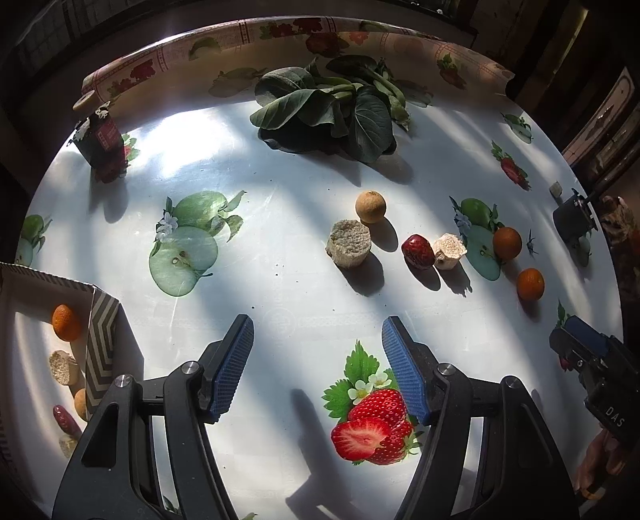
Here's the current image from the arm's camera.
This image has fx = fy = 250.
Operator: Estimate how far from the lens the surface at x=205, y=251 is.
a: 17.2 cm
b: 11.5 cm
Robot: a
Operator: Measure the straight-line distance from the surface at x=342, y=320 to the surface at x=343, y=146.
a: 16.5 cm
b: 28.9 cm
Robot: a
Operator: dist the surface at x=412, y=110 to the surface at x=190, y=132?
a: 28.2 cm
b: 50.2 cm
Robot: a
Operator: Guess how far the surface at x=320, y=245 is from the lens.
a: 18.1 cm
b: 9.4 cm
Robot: a
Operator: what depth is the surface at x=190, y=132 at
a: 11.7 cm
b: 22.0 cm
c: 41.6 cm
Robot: b
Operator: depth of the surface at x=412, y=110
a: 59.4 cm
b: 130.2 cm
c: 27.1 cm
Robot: c
